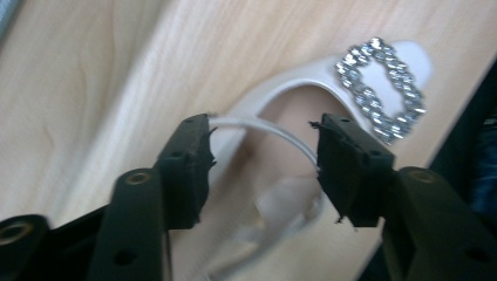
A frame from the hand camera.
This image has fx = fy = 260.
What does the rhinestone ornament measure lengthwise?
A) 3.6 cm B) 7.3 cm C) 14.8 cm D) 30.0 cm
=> B
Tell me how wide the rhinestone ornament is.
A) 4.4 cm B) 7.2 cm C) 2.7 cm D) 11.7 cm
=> A
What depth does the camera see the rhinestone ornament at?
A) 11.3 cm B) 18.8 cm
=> B
